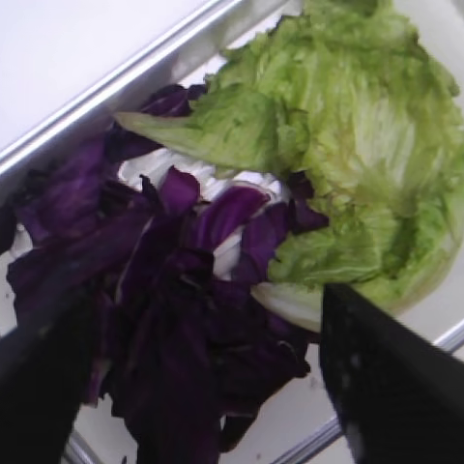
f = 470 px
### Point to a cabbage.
(175, 320)

